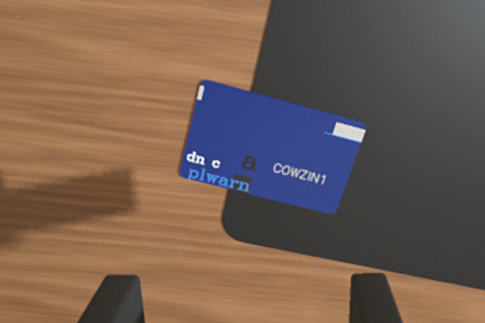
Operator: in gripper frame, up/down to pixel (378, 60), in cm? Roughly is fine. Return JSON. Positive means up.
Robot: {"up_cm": 5}
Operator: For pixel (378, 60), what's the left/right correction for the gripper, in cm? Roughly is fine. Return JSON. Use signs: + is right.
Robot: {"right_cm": 6}
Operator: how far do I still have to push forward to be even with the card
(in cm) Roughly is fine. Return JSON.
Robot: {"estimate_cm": 11}
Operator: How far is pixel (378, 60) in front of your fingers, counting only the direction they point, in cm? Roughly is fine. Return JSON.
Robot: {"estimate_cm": 11}
